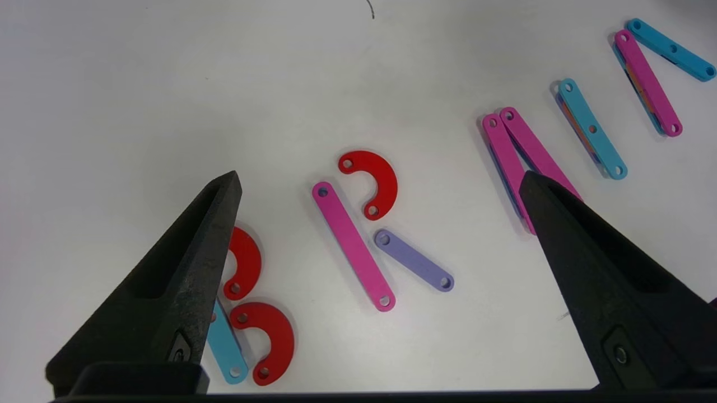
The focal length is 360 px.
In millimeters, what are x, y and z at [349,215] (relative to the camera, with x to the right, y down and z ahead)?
(-5, 16, 343)

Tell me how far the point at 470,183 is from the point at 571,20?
0.745 ft

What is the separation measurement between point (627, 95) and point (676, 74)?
0.071 m

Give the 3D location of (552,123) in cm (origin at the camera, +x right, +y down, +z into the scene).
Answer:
(20.9, -7.9, 38.1)

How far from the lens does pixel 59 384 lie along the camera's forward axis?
2.41 inches

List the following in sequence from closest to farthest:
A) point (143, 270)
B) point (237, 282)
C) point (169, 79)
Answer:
point (143, 270), point (237, 282), point (169, 79)

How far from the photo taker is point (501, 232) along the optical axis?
0.359 m

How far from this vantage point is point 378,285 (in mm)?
327

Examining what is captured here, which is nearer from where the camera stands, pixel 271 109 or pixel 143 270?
pixel 143 270

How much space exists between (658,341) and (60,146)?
41.6 centimetres

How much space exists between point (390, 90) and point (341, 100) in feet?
0.168

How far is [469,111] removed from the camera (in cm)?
37.1

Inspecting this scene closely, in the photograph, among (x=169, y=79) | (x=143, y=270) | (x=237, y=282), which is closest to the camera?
(x=143, y=270)

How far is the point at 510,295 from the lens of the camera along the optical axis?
0.353 meters

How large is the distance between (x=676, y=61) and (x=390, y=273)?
40.2 centimetres

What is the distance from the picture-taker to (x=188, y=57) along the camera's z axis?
34.4 cm

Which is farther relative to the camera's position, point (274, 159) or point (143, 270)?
point (274, 159)

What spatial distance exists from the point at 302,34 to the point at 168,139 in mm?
165

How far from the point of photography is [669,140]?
39.5 cm

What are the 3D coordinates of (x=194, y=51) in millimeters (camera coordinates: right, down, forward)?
(-155, -142, 346)

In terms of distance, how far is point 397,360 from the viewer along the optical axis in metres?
0.332

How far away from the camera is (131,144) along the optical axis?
1.075 feet
